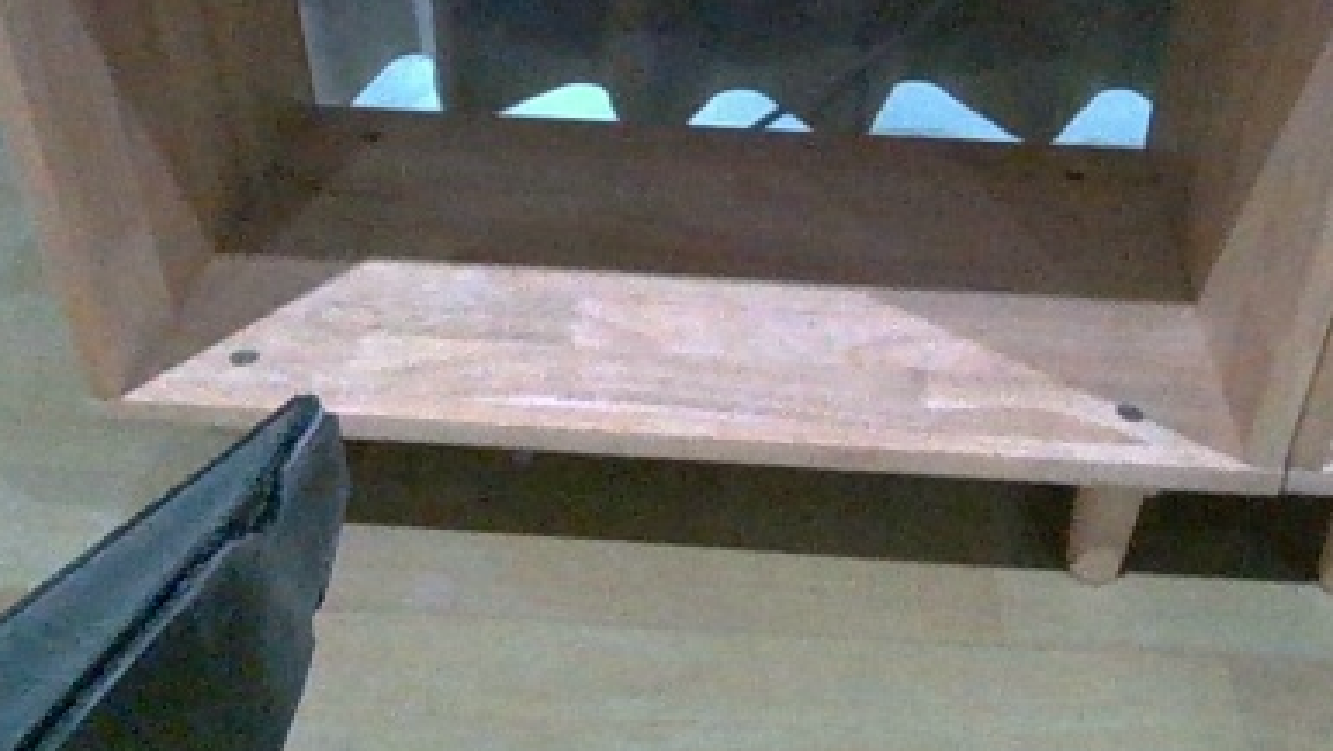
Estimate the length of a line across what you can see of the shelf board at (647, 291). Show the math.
Physical size ≈ 53.9 cm
Edges: (213, 266), (1195, 323)
Size in pixels = √((1195 - 213)² + (323 - 266)²) = 984 px
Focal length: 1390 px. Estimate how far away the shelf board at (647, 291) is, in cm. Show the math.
Depth = focal length · physical size / size in pixels = 1390 · 53.9 / 984 = 76.1 cm
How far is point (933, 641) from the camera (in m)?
0.719
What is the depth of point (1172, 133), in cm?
80.2
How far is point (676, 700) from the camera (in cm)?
68.9
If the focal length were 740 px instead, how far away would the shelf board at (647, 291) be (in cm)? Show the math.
Depth = focal length · physical size / size in pixels = 740 · 53.9 / 984 = 40.5 cm
